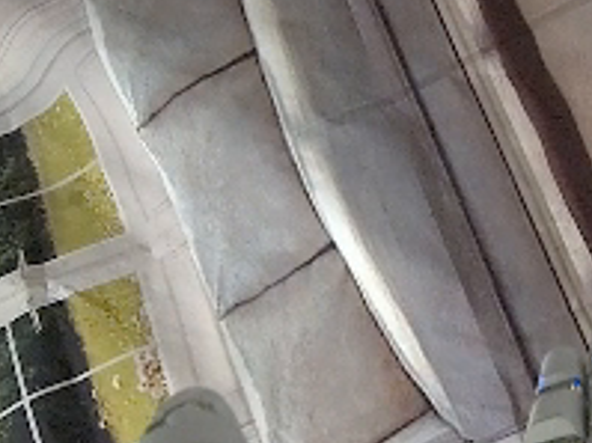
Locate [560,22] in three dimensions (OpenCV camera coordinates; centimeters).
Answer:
(23.6, -16.7, 57.8)

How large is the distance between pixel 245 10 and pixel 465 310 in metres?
0.351

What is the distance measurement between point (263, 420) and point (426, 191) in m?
0.251

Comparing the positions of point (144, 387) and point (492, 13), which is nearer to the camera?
point (492, 13)

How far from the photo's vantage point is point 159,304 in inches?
27.97

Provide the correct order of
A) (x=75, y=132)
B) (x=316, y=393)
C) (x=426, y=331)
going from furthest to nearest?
(x=75, y=132) → (x=316, y=393) → (x=426, y=331)

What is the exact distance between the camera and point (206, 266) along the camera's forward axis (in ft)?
2.295

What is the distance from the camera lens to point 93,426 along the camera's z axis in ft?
2.267

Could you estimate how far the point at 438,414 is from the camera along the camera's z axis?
21.56 inches

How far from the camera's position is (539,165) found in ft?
1.818

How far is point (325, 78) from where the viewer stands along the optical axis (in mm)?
649

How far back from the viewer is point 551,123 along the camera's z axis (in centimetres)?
56.0

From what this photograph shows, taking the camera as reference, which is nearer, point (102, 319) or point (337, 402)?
point (337, 402)

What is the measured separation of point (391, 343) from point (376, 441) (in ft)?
0.269

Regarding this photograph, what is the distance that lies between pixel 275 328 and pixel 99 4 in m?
0.354

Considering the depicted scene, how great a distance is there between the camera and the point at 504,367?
1.694 ft

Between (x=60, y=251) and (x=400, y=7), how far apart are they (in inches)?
15.81

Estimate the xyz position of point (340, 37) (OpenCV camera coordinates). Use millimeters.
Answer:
(48, -157, 660)

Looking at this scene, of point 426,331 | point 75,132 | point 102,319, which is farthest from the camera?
point 75,132

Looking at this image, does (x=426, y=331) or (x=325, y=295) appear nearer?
(x=426, y=331)

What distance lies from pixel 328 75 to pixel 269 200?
0.119 metres

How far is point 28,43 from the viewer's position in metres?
0.822

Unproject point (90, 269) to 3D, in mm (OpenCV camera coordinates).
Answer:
(-189, 48, 740)
